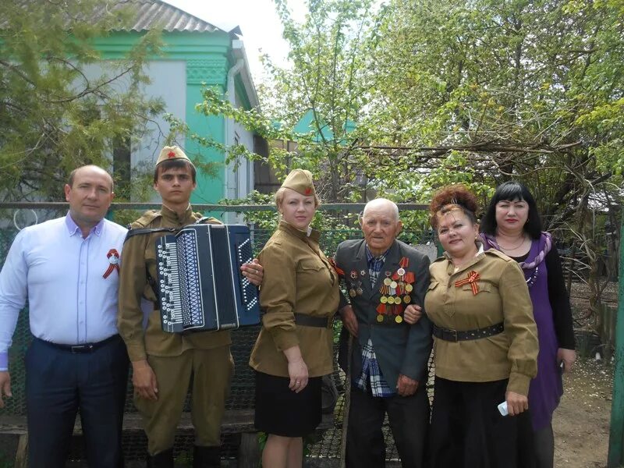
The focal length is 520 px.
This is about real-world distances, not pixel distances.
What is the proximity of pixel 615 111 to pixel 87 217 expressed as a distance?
17.0ft

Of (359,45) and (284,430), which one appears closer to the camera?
(284,430)

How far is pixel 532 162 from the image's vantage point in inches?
324

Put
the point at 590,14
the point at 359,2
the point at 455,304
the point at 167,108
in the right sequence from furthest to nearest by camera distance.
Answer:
the point at 590,14 → the point at 167,108 → the point at 359,2 → the point at 455,304

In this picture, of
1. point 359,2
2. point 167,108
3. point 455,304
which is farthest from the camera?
point 167,108

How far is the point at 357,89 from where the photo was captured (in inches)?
214

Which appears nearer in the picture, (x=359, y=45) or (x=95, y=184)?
(x=95, y=184)

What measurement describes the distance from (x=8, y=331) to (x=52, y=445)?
2.15 feet

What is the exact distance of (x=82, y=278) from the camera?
9.09 ft

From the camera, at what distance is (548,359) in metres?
2.93

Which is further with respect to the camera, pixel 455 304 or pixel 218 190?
pixel 218 190

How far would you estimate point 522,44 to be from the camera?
42.9ft

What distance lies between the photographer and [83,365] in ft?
9.02

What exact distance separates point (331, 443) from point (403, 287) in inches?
66.1

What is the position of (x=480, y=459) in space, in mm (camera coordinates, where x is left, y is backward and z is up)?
(-887, -2721, -1182)

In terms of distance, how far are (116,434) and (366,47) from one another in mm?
4233

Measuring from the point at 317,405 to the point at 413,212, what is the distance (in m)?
1.59

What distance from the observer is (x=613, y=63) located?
21.9 feet

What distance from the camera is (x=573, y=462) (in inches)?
164

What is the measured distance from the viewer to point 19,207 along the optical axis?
11.4ft

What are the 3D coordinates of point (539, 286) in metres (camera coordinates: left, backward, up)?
(-1.29, -2.95, -0.30)

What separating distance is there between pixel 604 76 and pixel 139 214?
5.95 m

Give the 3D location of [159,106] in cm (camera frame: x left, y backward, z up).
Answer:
(179, -609, 150)
